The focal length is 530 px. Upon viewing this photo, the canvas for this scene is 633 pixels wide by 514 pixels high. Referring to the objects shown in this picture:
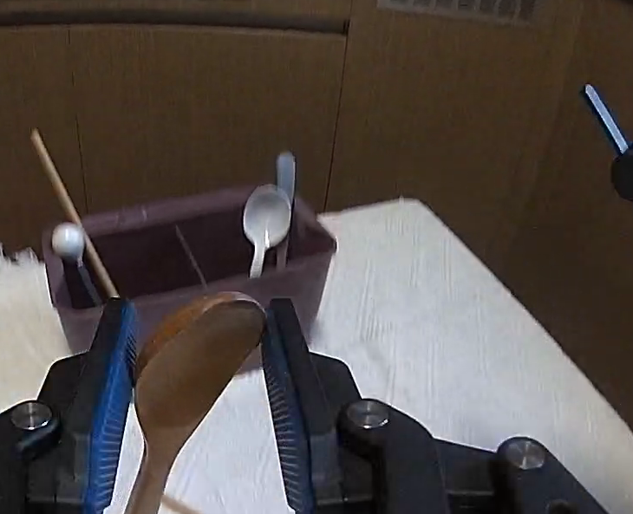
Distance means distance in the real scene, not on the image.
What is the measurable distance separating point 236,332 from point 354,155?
82.1 centimetres

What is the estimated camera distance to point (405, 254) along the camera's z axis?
0.537 metres

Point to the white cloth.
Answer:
(420, 367)

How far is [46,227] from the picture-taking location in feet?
3.160

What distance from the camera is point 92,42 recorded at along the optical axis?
2.412 feet

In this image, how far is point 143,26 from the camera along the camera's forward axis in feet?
2.394

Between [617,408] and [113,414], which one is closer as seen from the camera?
[113,414]

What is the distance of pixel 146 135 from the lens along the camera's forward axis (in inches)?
33.57

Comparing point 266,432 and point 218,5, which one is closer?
point 266,432

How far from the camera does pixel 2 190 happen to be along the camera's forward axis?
2.950 ft

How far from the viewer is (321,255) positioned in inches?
14.00

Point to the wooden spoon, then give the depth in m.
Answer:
(195, 371), 0.121 m

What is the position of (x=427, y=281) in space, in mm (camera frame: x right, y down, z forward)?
(108, 25, 511)

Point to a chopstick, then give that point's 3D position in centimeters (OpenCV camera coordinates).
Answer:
(69,206), at (-16.3, -3.1, 32.8)

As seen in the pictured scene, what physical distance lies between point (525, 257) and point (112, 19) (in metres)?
0.899

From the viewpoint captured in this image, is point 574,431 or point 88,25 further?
point 88,25

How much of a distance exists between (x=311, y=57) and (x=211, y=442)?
627mm

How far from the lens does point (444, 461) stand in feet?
0.262

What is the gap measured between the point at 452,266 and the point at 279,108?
44.7 cm

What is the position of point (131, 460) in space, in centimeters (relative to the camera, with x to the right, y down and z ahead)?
(-11.5, 14.0, 32.4)

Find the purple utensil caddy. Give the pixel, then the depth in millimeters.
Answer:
[290, 271], 347 millimeters

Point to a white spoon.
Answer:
(264, 219)
